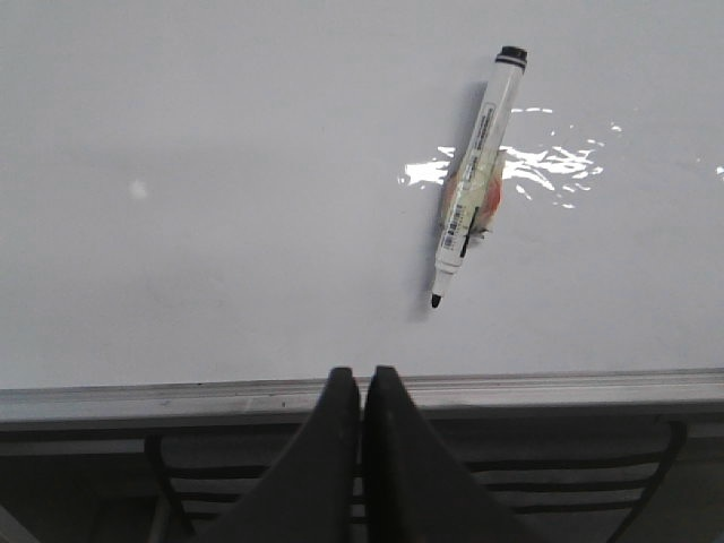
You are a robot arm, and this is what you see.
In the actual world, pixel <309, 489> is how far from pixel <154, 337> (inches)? 10.6 in.
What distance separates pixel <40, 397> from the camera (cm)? 31.8 cm.
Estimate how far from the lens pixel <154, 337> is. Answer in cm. 31.6 cm.
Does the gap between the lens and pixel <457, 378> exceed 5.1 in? Yes.
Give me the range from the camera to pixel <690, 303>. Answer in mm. 315 mm.
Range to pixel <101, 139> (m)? 0.301 m.
